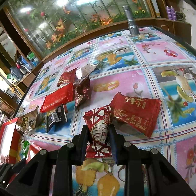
### Depth reading at the spot at [171, 132] (mm)? Reply in plain English.
The spot at [171, 132] appears at a camera distance of 85 millimeters.

### Guess how far the spot at [37, 88] is from the lens. Answer in mm. Reply in plain English.
The spot at [37, 88] lies at roughly 382 millimeters from the camera.

### Could you figure out which of the spot at [143, 144] and the spot at [44, 59] is farther away? Reply in plain English.
Of the two, the spot at [143, 144] and the spot at [44, 59], the farther is the spot at [44, 59].

### From where this photo was taken, how far away is the spot at [142, 103] (mm)? Reply in plain English.
From where the picture was taken, the spot at [142, 103] is about 110 millimeters away.

### Estimate the true distance between the spot at [44, 59] and the spot at [164, 73]. Answer in mm. Reply in plain English.
Measured in 3D, the distance from the spot at [44, 59] to the spot at [164, 73] is 1543 millimeters.

### Could you tell me how far apart the spot at [143, 144] and the spot at [142, 103] really are (mm)? Reply in plain English.
The spot at [143, 144] and the spot at [142, 103] are 53 millimeters apart.

